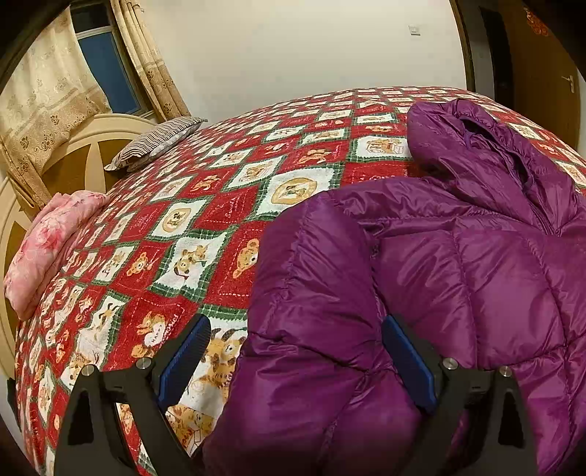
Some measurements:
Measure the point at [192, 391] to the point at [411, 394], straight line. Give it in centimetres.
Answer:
About 12.4 centimetres.
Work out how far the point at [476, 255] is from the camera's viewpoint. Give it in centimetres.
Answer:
The point at [476, 255] sits about 9.6 centimetres away.
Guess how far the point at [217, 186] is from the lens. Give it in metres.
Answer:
Roughly 0.321 metres.
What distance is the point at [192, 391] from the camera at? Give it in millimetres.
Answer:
Looks like 113 millimetres.
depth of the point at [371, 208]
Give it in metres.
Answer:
That's 0.143 metres.
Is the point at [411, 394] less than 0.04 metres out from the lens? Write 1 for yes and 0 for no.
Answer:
0
